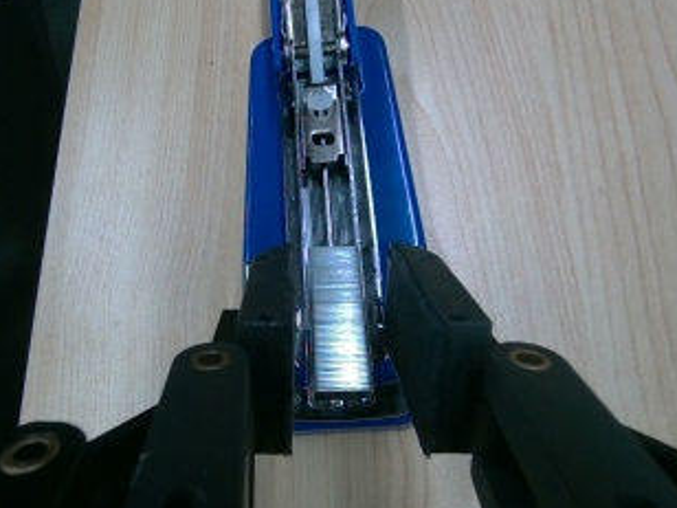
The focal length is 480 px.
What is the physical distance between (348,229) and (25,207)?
0.455ft

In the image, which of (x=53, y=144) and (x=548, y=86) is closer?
(x=548, y=86)

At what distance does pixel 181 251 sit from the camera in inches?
6.29

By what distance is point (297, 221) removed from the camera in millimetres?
134

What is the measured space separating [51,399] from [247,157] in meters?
0.102

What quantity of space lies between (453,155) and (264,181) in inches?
2.56

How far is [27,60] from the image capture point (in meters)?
0.222

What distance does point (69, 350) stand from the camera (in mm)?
151

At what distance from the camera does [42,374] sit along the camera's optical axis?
15.0cm

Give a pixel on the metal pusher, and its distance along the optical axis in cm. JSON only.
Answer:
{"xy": [322, 126], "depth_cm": 13.6}

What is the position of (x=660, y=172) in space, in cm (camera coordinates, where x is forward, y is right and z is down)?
(16.2, 10.4, -2.6)

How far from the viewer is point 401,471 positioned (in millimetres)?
139

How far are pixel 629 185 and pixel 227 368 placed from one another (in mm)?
149

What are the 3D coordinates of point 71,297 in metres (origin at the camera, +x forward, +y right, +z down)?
(0.156, -0.091, 0.015)

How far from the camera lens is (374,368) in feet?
0.394

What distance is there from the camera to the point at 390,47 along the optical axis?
178mm

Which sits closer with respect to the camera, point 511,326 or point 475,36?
point 511,326

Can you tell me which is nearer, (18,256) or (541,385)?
(541,385)
